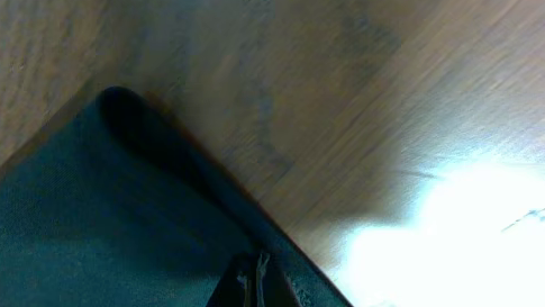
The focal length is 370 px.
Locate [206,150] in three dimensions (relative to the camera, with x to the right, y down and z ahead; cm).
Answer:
(-1.7, -0.1, 9.1)

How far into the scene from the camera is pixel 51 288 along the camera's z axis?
11.5 centimetres

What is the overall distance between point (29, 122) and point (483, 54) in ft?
0.37

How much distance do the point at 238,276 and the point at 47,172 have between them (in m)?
0.06

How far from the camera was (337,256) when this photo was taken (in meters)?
0.10

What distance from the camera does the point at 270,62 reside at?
8.1cm

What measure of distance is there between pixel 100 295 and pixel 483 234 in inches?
4.30

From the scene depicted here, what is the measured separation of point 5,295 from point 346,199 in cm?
12.0

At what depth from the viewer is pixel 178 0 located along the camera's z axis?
80mm

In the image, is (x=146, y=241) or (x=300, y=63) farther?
(x=146, y=241)

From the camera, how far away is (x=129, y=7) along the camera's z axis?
0.08m

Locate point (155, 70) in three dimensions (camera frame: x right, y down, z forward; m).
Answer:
(-0.028, -0.020, 0.086)

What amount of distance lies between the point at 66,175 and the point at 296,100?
68mm

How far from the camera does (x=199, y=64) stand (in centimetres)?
8.4

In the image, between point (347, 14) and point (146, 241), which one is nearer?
point (347, 14)

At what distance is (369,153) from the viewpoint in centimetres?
8.5

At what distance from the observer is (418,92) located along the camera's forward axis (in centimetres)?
7.8

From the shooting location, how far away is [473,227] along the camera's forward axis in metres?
0.09

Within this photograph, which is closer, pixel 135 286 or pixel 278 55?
pixel 278 55

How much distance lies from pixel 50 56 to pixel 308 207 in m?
0.08

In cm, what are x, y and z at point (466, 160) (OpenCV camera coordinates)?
(4.2, 0.1, 8.2)
